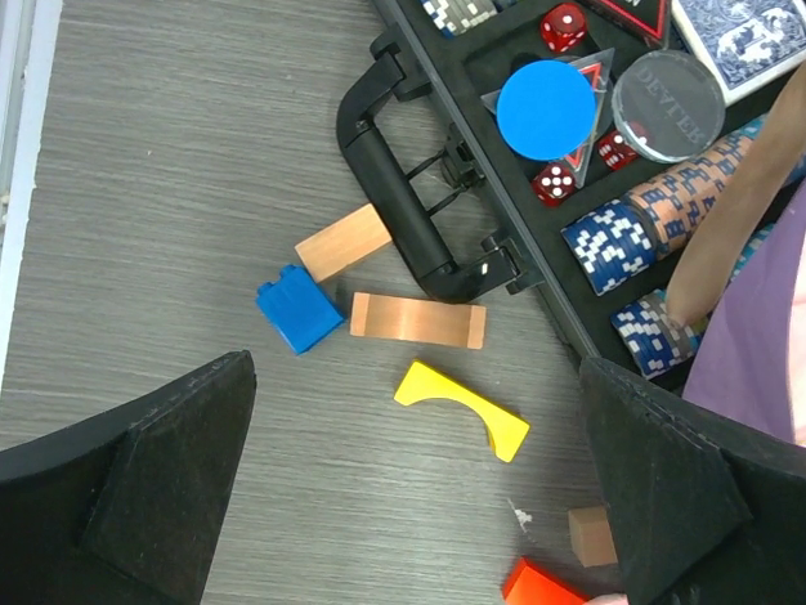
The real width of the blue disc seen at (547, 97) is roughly 5 centimeters.
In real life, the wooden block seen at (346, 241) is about 5 centimeters long.
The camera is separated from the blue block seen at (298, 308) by 30 centimeters.
